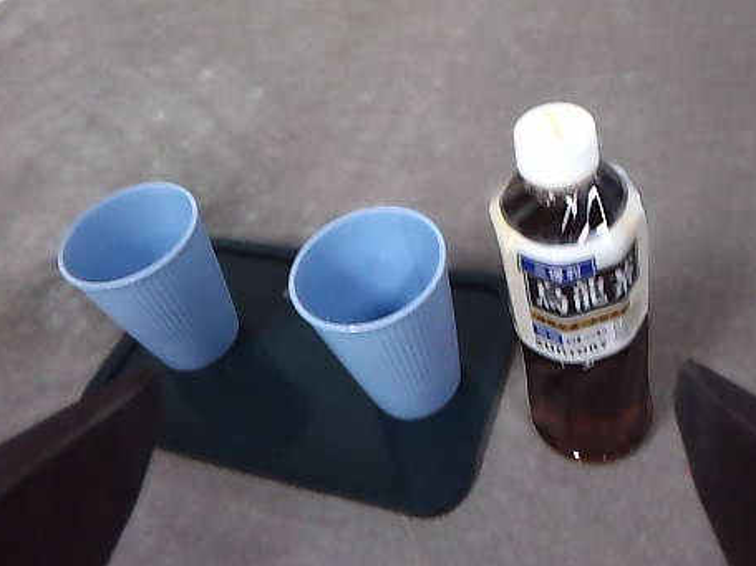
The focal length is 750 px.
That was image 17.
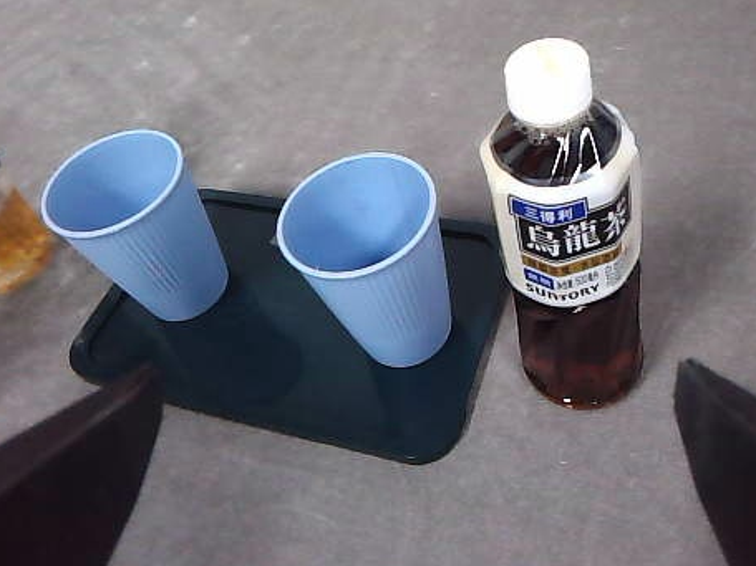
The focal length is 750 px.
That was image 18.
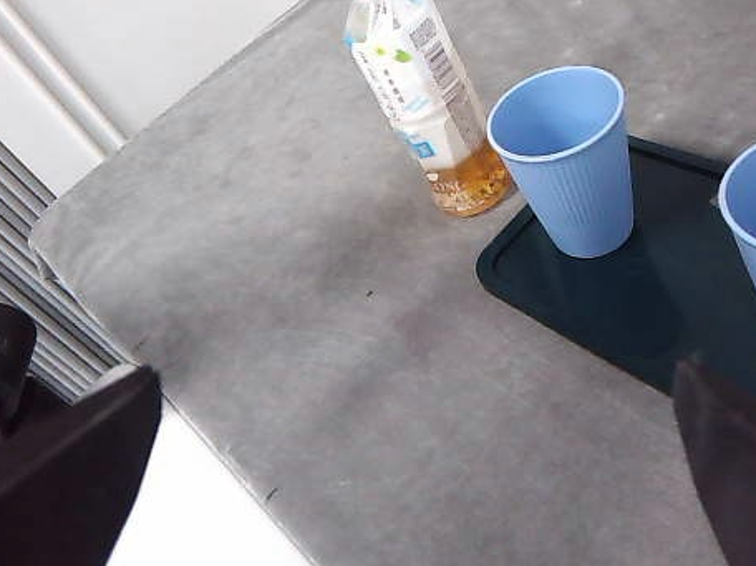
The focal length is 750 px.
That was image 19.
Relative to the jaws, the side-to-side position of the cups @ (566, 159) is 83 millimetres right.
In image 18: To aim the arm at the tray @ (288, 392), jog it 75 millimetres left and 186 millimetres down.
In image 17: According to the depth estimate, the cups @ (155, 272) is 414 millimetres from the camera.
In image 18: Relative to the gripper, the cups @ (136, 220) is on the left.
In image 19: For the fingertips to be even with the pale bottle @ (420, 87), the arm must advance 386 millimetres.
